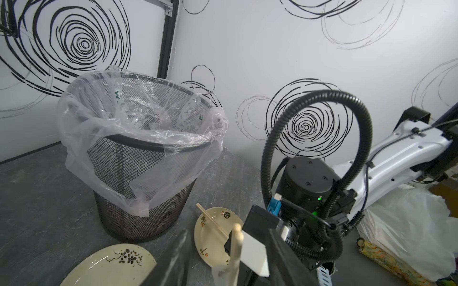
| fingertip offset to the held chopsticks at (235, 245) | Right by 0.4 centimetres, then down by 0.1 centimetres, then back by 0.6 centimetres |
